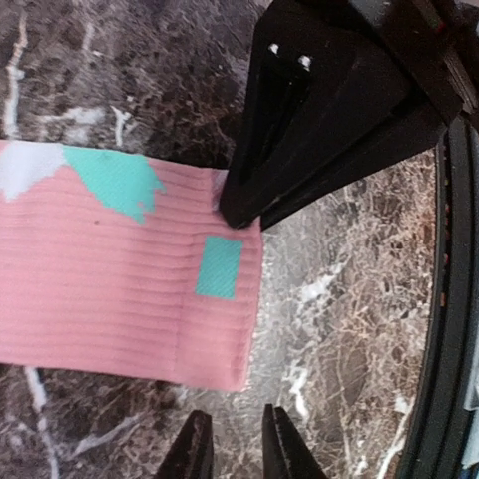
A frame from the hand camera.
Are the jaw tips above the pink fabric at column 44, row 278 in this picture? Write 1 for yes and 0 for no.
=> 0.
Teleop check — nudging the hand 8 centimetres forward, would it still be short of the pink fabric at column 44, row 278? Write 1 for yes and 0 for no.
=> 0
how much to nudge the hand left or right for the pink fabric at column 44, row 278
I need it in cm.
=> For the pink fabric at column 44, row 278: 7.0 centimetres to the left.
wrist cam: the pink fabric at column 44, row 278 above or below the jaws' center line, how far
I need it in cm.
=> Shift 2.9 centimetres up to line up.
